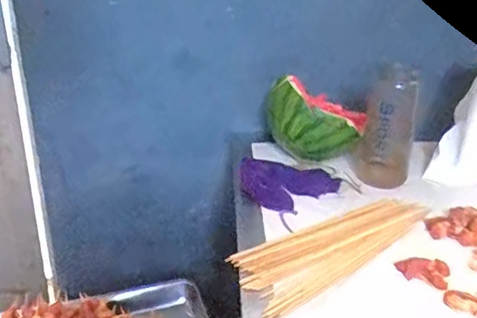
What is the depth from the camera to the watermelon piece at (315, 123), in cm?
89.5
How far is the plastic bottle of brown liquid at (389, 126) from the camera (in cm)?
82.7
